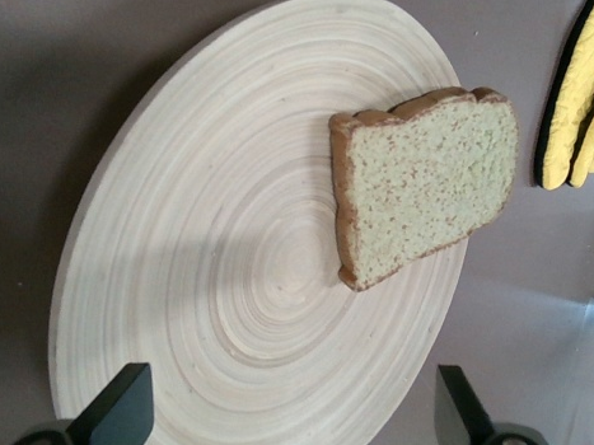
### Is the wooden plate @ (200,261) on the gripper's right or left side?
Easy: left.

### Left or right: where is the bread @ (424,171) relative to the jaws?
From what I can see, right.

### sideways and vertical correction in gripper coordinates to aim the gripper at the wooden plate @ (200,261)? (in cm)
Shift 5 centimetres left and 3 centimetres up.

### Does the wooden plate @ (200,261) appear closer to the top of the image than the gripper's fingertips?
Yes.

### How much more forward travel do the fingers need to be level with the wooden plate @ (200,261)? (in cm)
Roughly 8 centimetres ahead of the tips.

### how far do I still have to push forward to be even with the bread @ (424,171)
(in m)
About 0.16 metres along the axis.

